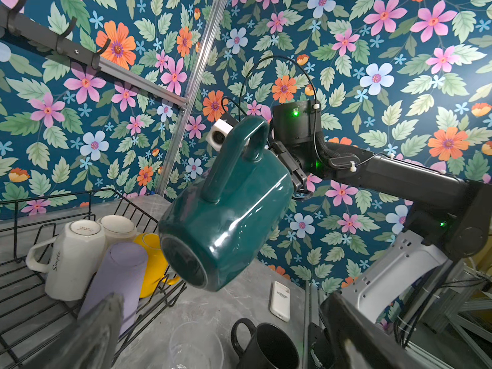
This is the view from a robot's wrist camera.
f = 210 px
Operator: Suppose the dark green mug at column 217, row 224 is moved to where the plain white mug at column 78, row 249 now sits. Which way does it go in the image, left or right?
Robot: left
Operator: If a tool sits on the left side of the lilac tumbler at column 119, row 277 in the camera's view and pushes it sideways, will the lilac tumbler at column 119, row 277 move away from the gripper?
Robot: no
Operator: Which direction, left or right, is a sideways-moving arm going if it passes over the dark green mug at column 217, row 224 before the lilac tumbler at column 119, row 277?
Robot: left
